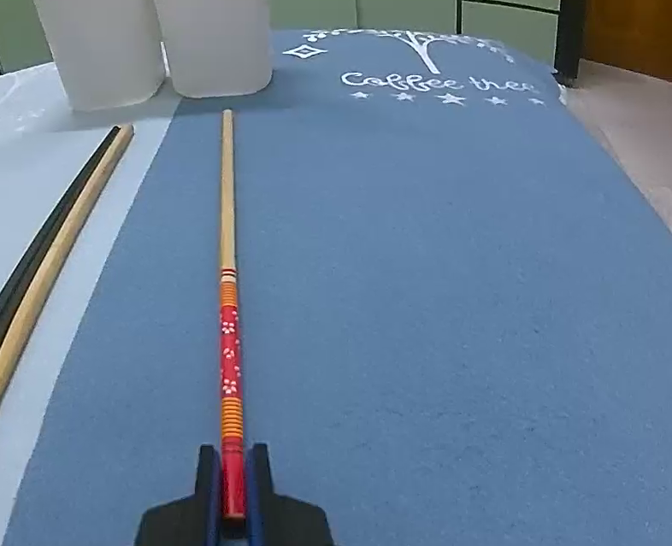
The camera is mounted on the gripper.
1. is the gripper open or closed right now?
open a little
2. depth check: the table located at (528, 305) beyond the spot at (173, 126)? Answer in JSON.
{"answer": false}
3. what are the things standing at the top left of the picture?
they're two whitish cups or containers standing side by side.
4. what is distance of the red chopstick located at (229, 339) to the camera
Answer in mm. Answer in JSON.
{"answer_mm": 153}
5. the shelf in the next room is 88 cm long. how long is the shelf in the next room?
the shelf in the next room is 88 cm long.
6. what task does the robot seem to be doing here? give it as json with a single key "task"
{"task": "picking up a chopstick, maybe to sort it into a cup"}
